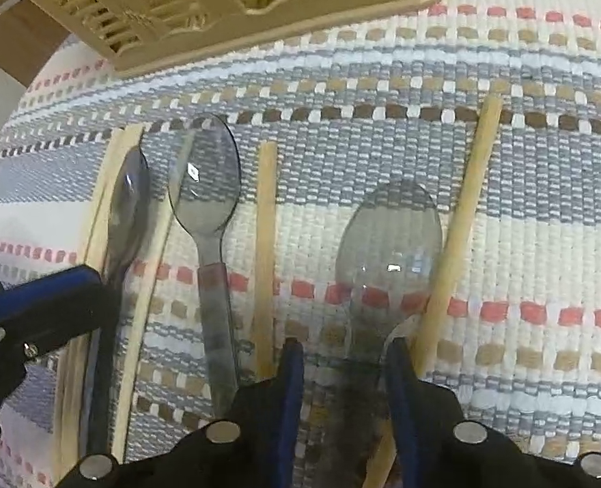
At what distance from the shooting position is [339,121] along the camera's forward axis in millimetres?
157

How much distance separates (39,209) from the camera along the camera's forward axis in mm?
220

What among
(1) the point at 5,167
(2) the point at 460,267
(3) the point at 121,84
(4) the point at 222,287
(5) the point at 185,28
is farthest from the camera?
(1) the point at 5,167

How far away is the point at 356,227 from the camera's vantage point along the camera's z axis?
5.69 inches

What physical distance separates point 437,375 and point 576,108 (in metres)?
0.11

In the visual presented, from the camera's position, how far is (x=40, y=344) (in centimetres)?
12.6

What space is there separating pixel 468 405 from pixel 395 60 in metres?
0.13

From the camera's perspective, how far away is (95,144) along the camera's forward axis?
0.697ft

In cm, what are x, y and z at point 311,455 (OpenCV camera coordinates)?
(0.2, 7.2, 13.0)

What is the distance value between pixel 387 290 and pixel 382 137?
5.6 cm

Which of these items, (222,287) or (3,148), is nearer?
(222,287)

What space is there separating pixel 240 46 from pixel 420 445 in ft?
0.60

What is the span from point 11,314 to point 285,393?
106mm

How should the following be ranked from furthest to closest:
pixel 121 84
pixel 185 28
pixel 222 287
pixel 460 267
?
pixel 121 84
pixel 185 28
pixel 222 287
pixel 460 267

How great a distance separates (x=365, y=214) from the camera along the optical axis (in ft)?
0.47

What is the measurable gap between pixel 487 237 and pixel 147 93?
7.13 inches

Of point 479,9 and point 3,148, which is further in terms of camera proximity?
point 3,148

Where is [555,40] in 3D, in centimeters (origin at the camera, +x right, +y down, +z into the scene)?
(10.1, -8.4, 13.2)

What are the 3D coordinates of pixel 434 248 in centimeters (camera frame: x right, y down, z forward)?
(4.4, 0.1, 13.3)

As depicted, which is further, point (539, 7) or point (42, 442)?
point (42, 442)

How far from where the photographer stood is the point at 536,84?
0.433 feet

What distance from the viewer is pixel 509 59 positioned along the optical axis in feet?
0.45

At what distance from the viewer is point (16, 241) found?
0.734 feet
